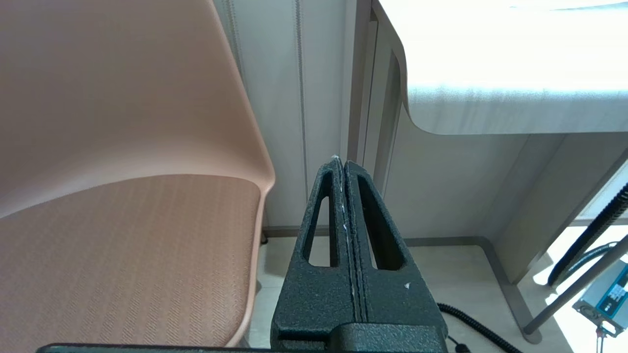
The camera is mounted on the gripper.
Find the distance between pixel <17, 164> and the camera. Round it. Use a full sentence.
In this image, the depth of pixel <17, 164> is roughly 54 centimeters.
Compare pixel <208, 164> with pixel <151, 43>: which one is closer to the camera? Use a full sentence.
Of pixel <208, 164> and pixel <151, 43>, nearest the camera position is pixel <151, 43>.
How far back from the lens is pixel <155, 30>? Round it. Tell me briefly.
Pixel <155, 30> has a depth from the camera of 45 centimeters.
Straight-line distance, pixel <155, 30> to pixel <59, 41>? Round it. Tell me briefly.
The straight-line distance between pixel <155, 30> and pixel <59, 41> is 13 centimeters.
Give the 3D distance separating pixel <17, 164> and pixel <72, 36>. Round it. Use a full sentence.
Taking depth into account, pixel <17, 164> and pixel <72, 36> are 26 centimeters apart.
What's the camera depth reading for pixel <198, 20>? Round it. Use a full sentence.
As far as I can tell, pixel <198, 20> is 45 centimeters from the camera.
